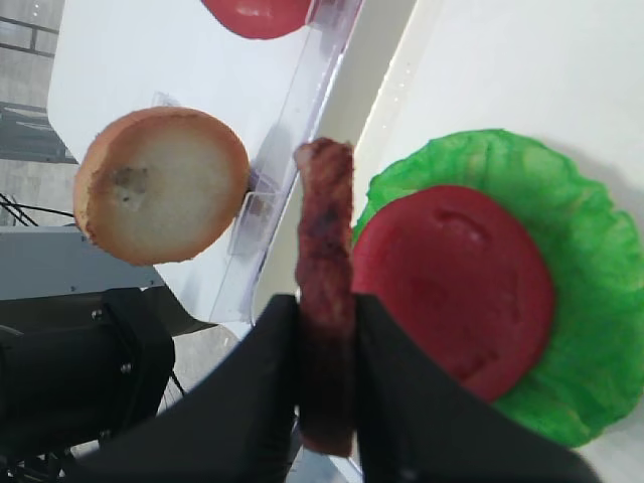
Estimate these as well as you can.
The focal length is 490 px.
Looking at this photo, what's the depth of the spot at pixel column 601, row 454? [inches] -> 6.7 in
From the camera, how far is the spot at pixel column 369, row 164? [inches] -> 9.7 in
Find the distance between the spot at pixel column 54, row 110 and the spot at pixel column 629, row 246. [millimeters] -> 594 mm
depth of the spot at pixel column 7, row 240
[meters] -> 0.811 m
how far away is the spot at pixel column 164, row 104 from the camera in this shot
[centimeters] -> 38.1 cm
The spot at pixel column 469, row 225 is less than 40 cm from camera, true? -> yes
